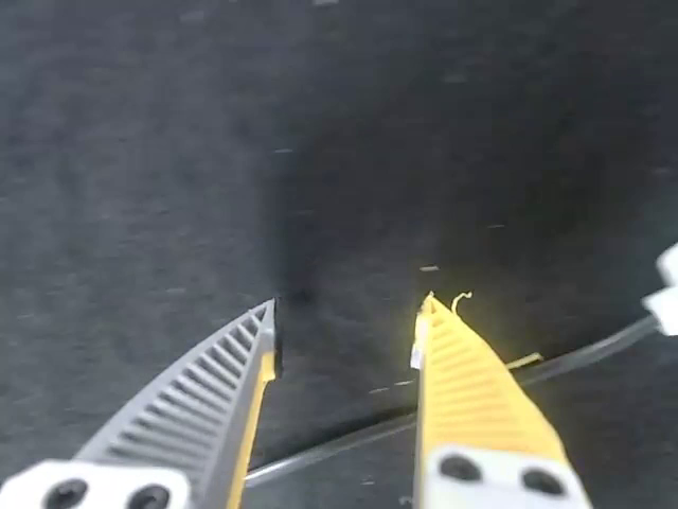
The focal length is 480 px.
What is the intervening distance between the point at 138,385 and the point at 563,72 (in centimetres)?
13.7

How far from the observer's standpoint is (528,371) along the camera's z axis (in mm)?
144

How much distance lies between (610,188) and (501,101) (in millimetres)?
37

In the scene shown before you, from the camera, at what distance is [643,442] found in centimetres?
16.0

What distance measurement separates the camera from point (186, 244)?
12.1 centimetres

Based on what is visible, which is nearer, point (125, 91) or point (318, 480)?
point (125, 91)

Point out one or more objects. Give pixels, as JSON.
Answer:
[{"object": "black cord", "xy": [350, 439]}]

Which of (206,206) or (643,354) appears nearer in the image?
(206,206)

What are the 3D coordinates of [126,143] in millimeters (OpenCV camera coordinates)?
(-45, -23, 109)

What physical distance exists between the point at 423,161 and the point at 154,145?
6.2cm

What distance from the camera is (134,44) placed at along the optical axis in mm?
100

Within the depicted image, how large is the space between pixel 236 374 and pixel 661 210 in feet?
0.367

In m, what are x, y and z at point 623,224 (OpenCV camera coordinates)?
(0.076, -0.006, 0.124)

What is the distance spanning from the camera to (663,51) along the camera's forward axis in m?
0.106

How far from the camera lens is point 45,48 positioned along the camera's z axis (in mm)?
99

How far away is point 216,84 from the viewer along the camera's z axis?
10.4 centimetres

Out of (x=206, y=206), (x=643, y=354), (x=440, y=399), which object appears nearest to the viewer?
(x=440, y=399)

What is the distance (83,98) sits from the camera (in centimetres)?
10.4
